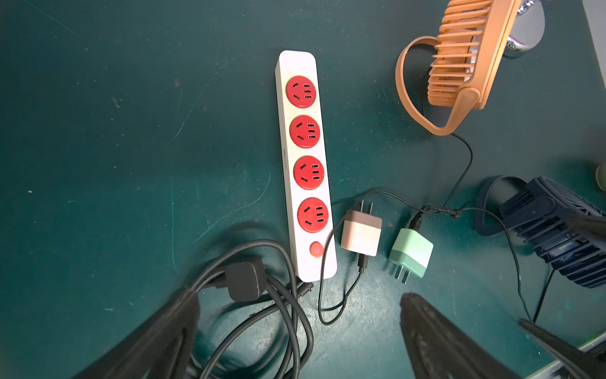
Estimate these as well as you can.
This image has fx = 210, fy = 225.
Relative to the camera, the green plug at pixel (411, 253) sits at a depth of 267 mm.
Depth comparison of the cream power strip at pixel (305, 164) and the spot at (273, 24): the farther is the spot at (273, 24).
The depth of the pink plug at pixel (361, 234) is 252 mm.
The z-distance from the camera to the orange desk fan at pixel (459, 56) is 237 mm.
Between the pink plug at pixel (361, 234) and the green plug at pixel (411, 253), the distance is 74 mm.
Measured from the camera, the spot at (242, 48) is 260 mm away.
